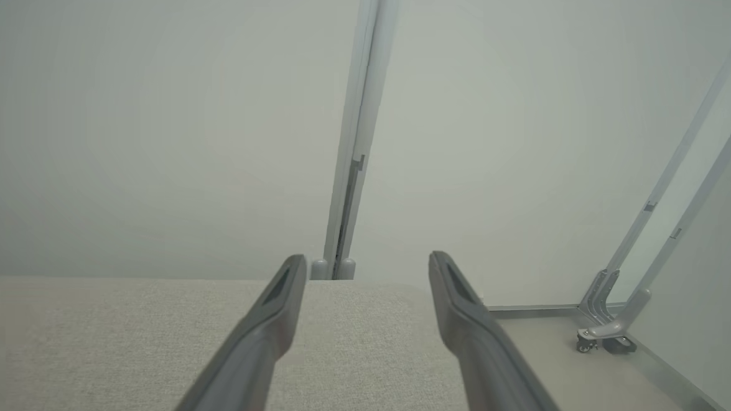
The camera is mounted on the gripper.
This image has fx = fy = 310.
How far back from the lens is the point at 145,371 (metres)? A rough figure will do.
0.26 metres
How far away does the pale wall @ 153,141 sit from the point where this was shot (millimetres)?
549 millimetres
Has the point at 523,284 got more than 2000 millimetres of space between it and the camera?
no
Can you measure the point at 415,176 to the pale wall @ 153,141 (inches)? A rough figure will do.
21 inches
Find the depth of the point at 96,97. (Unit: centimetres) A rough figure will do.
50 centimetres
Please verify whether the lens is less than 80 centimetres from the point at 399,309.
yes
